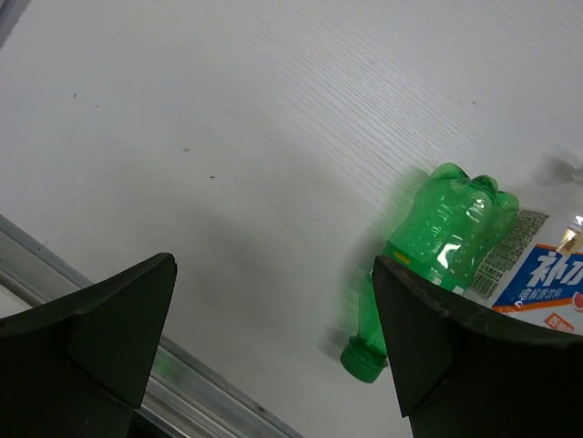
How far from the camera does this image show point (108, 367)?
0.096m

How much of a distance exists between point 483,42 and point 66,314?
0.300 m

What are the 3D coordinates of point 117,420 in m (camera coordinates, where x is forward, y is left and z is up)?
(0.101, 0.048, -0.056)

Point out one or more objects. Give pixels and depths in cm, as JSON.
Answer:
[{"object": "green bottle", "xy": [446, 228], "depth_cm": 22.5}]

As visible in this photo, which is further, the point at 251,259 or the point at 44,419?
the point at 251,259

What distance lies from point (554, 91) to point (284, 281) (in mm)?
244

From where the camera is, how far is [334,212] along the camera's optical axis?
0.276 m

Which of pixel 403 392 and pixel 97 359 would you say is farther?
pixel 403 392

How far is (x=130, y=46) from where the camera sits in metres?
0.262

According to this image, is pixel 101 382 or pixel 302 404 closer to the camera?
pixel 101 382

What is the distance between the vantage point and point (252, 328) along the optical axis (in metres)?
0.292

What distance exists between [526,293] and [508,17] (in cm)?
19.2

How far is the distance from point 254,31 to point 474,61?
16.1 cm

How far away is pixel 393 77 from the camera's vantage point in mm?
260

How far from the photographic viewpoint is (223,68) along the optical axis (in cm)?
26.2

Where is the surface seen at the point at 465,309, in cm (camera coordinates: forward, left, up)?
(8.8, -4.5, -2.2)

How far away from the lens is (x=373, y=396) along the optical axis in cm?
29.7

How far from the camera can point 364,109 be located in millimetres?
264
